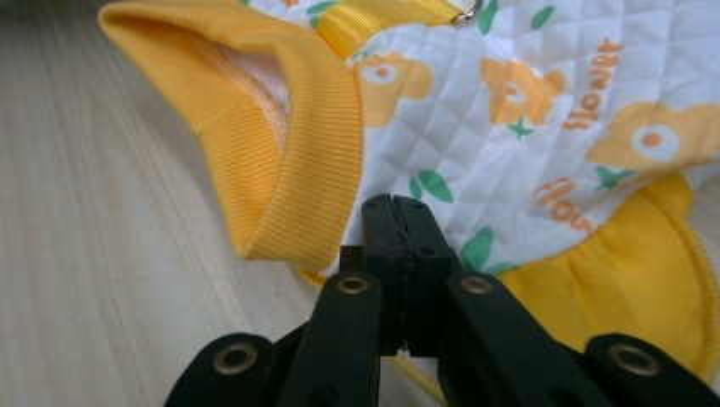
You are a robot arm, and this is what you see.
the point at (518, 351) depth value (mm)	52
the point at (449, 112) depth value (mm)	97
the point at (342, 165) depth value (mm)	89
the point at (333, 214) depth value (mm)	89
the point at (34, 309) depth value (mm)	125
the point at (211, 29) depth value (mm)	100
